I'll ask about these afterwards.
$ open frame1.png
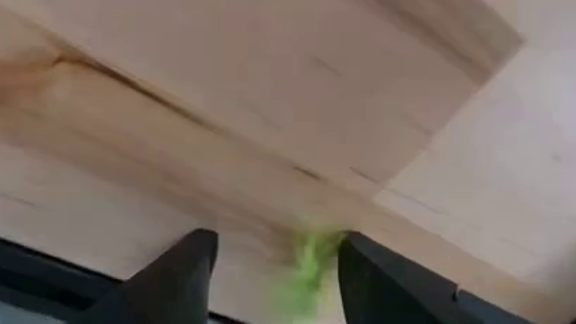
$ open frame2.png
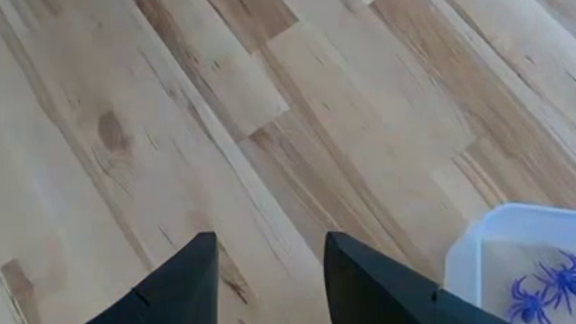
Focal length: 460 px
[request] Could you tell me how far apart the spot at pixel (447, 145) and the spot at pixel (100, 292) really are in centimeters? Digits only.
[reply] 24.2
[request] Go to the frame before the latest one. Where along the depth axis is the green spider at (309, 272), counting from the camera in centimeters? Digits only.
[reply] 11.5
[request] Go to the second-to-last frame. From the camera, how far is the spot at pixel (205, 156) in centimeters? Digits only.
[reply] 9.0
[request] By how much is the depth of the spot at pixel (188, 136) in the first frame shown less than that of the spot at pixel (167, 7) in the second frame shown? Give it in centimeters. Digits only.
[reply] 24.4
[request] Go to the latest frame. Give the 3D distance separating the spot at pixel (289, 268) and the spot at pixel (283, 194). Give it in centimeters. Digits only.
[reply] 4.7
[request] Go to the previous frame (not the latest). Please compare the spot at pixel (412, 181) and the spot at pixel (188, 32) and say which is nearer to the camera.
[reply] spot at pixel (188, 32)
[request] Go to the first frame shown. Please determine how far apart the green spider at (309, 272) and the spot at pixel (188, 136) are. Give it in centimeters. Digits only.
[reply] 5.0
